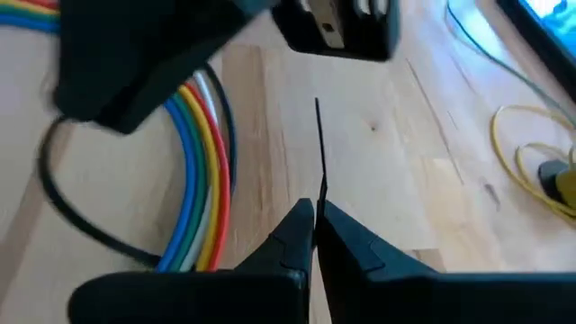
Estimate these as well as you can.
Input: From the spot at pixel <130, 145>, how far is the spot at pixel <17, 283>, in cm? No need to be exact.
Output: 7 centimeters
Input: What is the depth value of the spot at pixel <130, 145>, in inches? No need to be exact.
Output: 6 inches
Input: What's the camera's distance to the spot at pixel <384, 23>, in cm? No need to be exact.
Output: 12 centimeters
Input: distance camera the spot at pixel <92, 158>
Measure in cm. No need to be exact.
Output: 15 centimeters
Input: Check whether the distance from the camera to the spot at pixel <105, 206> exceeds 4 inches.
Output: yes
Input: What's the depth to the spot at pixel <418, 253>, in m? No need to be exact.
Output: 0.18 meters
